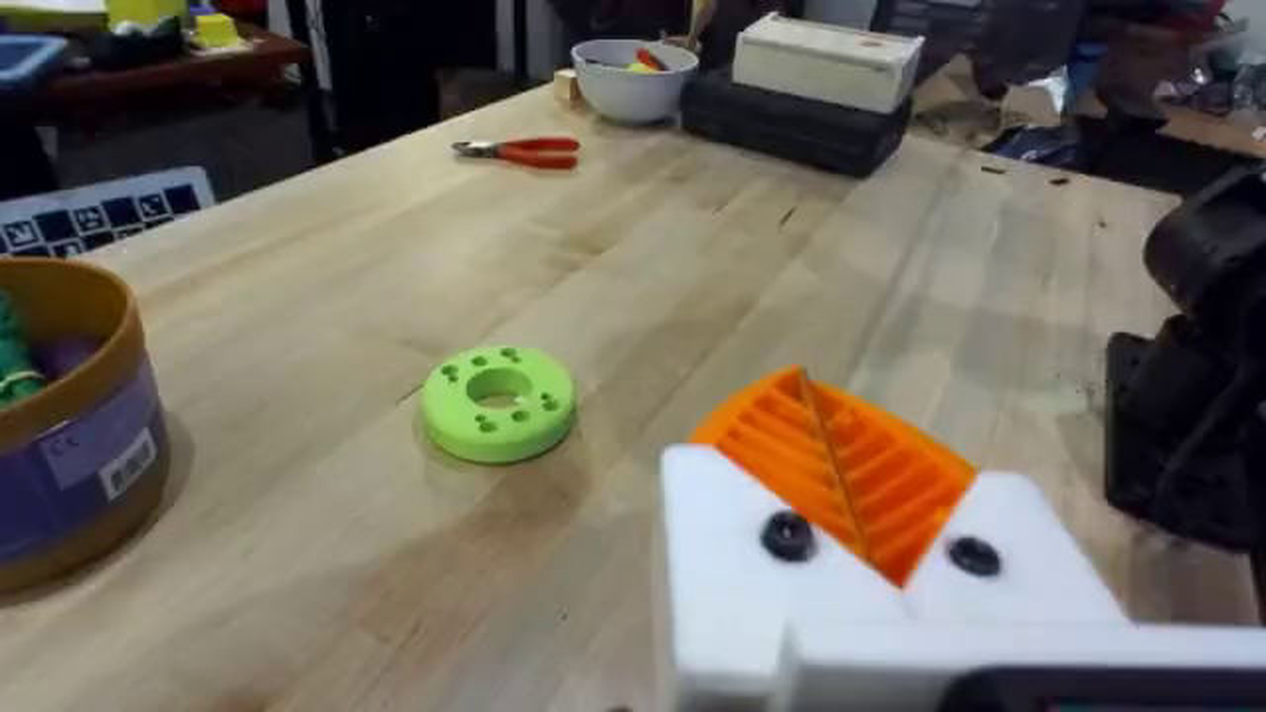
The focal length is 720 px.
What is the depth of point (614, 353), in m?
0.491
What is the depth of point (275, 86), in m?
3.603
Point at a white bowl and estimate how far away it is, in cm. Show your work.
Pixel: (635, 97)
Edges: (580, 82), (685, 82)
Size in pixels = 685 - 580 = 105 px
Real size ≈ 12.2 cm
Depth = focal length · real size / size in pixels = 720 · 12.2 / 105 = 83.7 cm
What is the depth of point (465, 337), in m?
0.494
